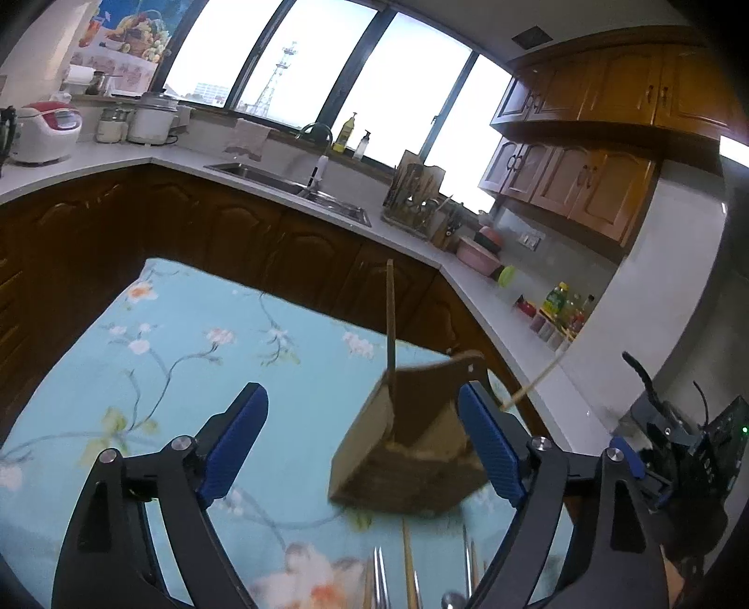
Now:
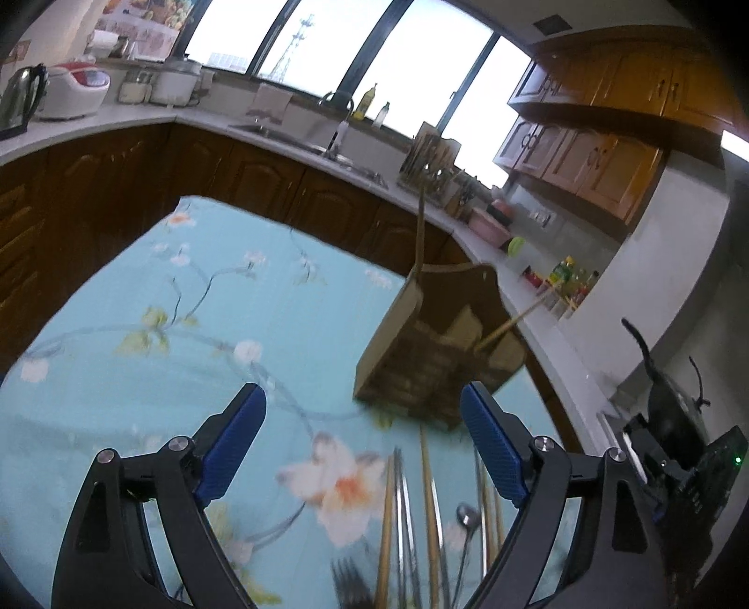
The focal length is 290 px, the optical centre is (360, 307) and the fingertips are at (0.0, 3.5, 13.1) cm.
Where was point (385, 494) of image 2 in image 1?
[364, 597]
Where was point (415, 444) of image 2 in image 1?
[397, 537]
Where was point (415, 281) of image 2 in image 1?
[387, 387]
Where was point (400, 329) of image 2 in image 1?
[370, 450]
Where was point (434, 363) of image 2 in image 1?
[412, 473]
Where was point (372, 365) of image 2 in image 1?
[344, 474]
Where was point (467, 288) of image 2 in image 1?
[451, 383]
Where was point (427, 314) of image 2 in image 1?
[401, 426]
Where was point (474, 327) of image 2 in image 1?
[458, 432]
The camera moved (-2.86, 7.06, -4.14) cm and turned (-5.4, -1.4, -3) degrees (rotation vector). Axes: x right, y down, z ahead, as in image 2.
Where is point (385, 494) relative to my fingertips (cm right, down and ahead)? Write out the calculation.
Same point in image 1: (364, 597)
Lens distortion: too large to triangulate
Depth ≈ 22.6 cm
Right of the camera ≈ 2.3 cm
Down from the camera ≈ 17.2 cm
From the fingertips = (right, down, depth) - fingertips = (2.3, 17.2, 22.6) - (0.0, 3.5, 13.1) = (2.3, 13.7, 9.5) cm
Between the fingers? no
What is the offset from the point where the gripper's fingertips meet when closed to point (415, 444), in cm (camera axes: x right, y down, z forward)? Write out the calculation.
Same point in image 1: (397, 537)
Lens distortion: too large to triangulate
Depth ≈ 29.0 cm
Right of the camera ≈ 6.0 cm
Down from the camera ≈ 15.1 cm
From the fingertips = (right, down, depth) - fingertips = (6.0, 15.1, 29.0) - (0.0, 3.5, 13.1) = (6.0, 11.6, 15.9) cm
Between the fingers? no
